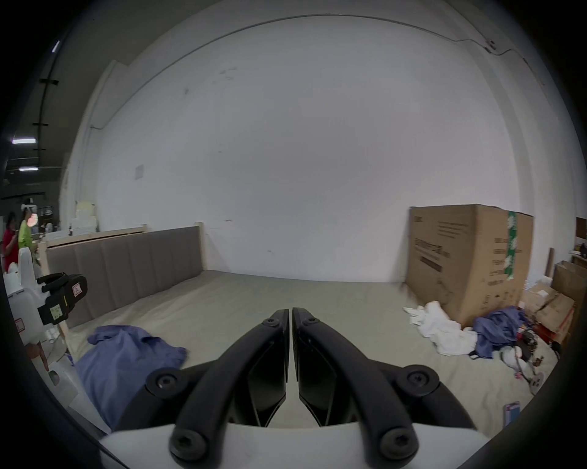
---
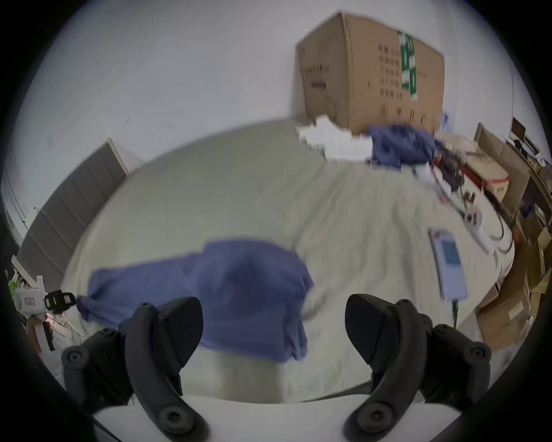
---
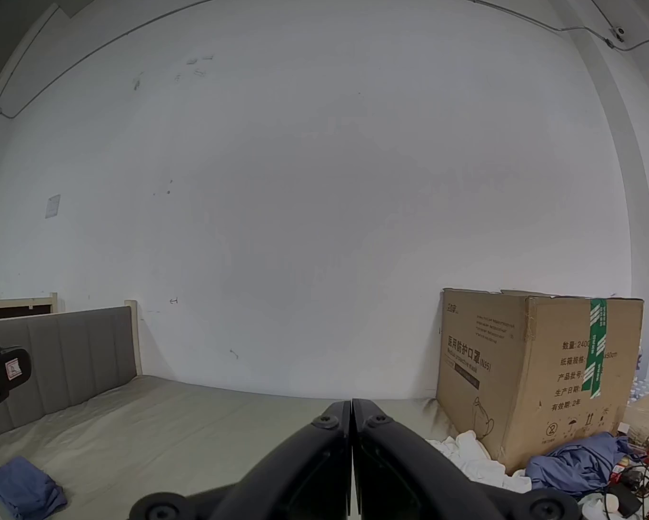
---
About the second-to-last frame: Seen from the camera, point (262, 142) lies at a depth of 660mm.
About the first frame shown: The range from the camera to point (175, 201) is 1359mm.
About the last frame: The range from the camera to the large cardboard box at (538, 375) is 456mm.
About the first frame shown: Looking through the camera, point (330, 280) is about 1133mm away.
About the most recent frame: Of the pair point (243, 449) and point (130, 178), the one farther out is point (130, 178).
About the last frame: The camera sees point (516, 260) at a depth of 1052mm.
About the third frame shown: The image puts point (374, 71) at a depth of 1206mm.
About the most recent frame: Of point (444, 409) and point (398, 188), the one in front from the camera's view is point (444, 409).
